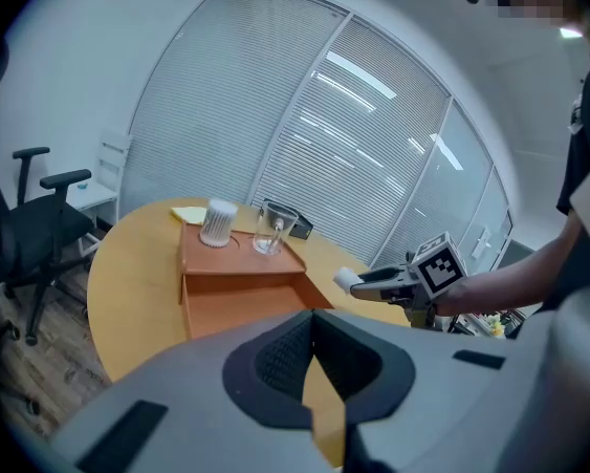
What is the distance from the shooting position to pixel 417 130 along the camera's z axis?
2.808 feet

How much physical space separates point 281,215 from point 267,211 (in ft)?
0.097

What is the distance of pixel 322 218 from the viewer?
3.537 ft

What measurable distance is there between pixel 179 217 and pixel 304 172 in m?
0.762

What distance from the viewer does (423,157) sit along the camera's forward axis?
938 mm

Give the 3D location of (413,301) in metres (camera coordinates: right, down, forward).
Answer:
(0.193, 0.111, 0.212)

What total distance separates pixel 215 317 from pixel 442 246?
34.8cm

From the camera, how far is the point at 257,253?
1.063ft

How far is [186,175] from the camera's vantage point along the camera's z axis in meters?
0.898

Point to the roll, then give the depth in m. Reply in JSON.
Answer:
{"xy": [347, 280], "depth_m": 0.294}

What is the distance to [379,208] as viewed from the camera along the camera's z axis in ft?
3.537

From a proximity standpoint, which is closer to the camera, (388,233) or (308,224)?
(308,224)

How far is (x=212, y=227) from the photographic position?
261 millimetres

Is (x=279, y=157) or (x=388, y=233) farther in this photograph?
(x=388, y=233)

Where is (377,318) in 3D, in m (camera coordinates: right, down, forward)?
(0.233, 0.239, 0.394)

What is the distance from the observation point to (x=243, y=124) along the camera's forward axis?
0.815 metres

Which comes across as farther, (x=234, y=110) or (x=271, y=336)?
(x=234, y=110)

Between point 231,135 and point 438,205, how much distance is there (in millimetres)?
1749
